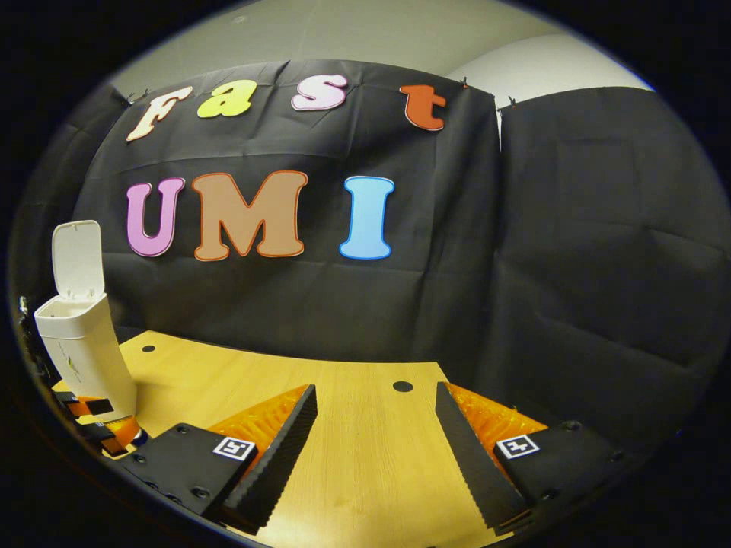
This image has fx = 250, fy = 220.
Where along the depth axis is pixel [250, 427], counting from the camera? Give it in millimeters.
85mm

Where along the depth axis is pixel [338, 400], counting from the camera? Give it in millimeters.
537mm

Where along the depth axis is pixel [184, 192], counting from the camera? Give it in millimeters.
640mm

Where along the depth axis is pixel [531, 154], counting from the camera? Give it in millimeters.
663mm

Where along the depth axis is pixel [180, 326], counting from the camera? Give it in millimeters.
721mm

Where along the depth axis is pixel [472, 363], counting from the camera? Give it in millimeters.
866mm

